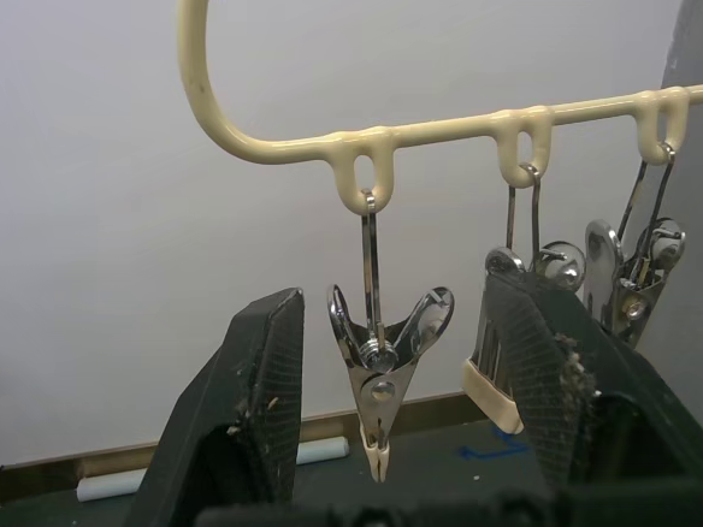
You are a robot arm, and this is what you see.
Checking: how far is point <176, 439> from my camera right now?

64 mm

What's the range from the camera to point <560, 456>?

71 mm

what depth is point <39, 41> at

514 mm

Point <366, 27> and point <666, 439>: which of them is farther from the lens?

Point <366, 27>

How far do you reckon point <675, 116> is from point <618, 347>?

145 mm

